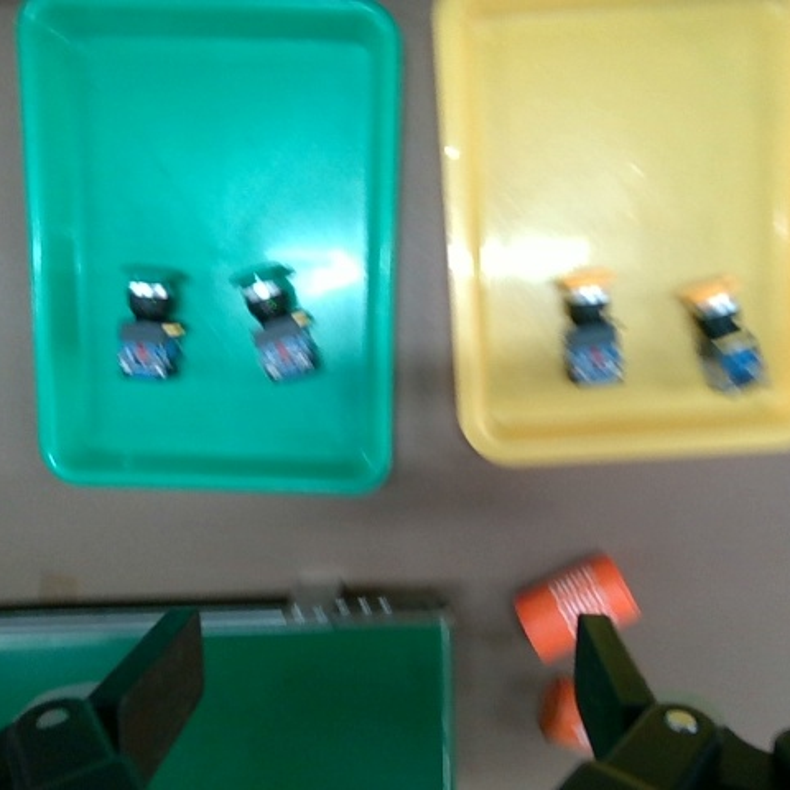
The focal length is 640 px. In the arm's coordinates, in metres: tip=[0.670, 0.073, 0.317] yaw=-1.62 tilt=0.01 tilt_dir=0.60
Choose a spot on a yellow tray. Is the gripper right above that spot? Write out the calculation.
Yellow tray: pixel (647, 432)
Spot straight below the gripper: (421, 432)
Gap right in the picture ≈ 0.165 m
Gap up in the picture ≈ 0.001 m
Picture right, in the arm's axes = (cos(yaw), sin(yaw)) = (cos(-1.62), sin(-1.62)) = (-0.049, -0.999)
Picture up, in the arm's axes = (-sin(yaw), cos(yaw)) = (0.999, -0.049)
Move = gap right × picture right + gap up × picture up = 0.165 × (-0.049, -0.999) + 0.001 × (0.999, -0.049) = (-0.007, -0.165) m
Goal = tip + move = (0.670, 0.073) + (-0.007, -0.165) = (0.663, -0.092) m
Distance to move = √((-0.007)² + (-0.165)²) = 0.165 m
Lined up (within 0.02 m)? 0.165 ≥ 0.02, so no
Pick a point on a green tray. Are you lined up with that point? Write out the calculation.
Green tray: pixel (73, 446)
Spot straight below the gripper: (421, 432)
Gap right in the picture ≈ -0.257 m
Gap up in the picture ≈ -0.006 m
Picture right, in the arm's axes = (cos(yaw), sin(yaw)) = (cos(-1.62), sin(-1.62)) = (-0.049, -0.999)
Picture up, in the arm's axes = (-sin(yaw), cos(yaw)) = (0.999, -0.049)
Move = gap right × picture right + gap up × picture up = -0.257 × (-0.049, -0.999) + (-0.006) × (0.999, -0.049) = (0.007, 0.257) m
Goal = tip + move = (0.670, 0.073) + (0.007, 0.257) = (0.677, 0.330) m
Distance to move = √(0.007² + 0.257²) = 0.257 m
Lined up (within 0.02 m)? 0.257 ≥ 0.02, so no
